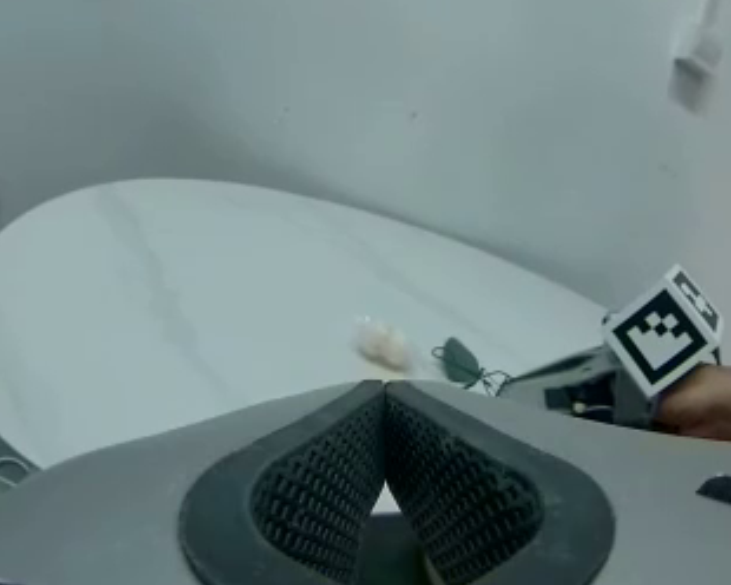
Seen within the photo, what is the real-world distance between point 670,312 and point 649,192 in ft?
2.138

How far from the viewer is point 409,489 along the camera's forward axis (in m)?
0.102

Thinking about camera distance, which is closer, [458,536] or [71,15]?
[458,536]

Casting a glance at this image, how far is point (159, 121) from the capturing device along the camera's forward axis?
659mm

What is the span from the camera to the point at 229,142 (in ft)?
2.213

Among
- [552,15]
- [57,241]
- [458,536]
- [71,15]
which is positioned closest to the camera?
[458,536]

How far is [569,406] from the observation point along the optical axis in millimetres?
290

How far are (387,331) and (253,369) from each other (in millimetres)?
142

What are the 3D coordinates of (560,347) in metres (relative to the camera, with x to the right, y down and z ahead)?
(0.305, 0.098, 0.533)

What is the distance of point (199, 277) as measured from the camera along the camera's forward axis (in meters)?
0.405

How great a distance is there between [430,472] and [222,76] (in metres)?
0.758

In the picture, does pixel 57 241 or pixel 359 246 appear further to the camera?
pixel 359 246

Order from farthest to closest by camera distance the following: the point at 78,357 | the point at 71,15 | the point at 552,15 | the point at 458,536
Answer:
the point at 71,15, the point at 552,15, the point at 78,357, the point at 458,536

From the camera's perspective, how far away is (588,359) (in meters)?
0.303

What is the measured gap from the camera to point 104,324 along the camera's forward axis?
0.304 m

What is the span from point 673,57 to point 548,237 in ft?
1.585

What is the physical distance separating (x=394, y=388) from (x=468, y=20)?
674 millimetres

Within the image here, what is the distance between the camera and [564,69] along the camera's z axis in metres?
0.535

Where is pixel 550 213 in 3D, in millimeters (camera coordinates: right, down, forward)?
(402, -159, 702)

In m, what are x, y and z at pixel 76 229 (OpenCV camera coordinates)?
(-0.365, -0.062, 0.376)

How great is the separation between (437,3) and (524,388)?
2.066 feet

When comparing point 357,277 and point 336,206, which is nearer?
point 357,277

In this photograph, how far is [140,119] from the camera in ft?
2.159
